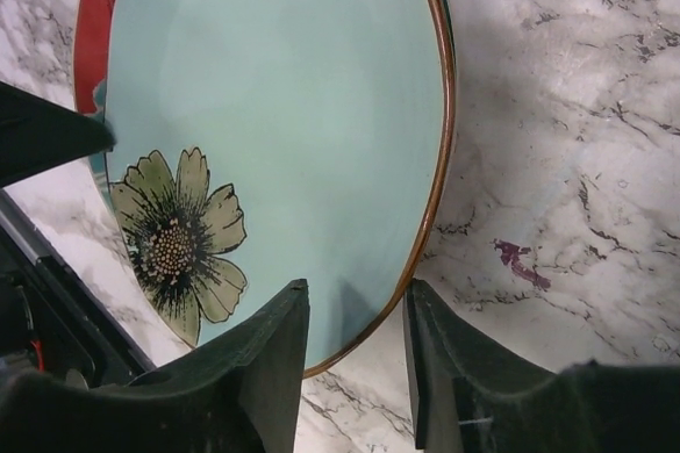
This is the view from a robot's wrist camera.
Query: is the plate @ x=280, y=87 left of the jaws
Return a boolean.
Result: True
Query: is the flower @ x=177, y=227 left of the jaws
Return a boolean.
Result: True
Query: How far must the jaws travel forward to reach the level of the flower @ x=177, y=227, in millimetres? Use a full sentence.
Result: Looking down the gripper's axis, the fingertips are behind the flower @ x=177, y=227 by 61 mm.
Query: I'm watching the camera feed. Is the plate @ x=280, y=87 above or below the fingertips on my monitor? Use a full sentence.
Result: In the image, the plate @ x=280, y=87 is above the fingertips.
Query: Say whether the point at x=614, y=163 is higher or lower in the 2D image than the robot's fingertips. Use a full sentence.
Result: The point at x=614, y=163 is higher in the 2D image.
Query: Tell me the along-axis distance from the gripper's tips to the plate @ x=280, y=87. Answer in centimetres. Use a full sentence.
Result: Only counting the approach direction, the plate @ x=280, y=87 is forward of the fingertip plane by 7.7 cm.
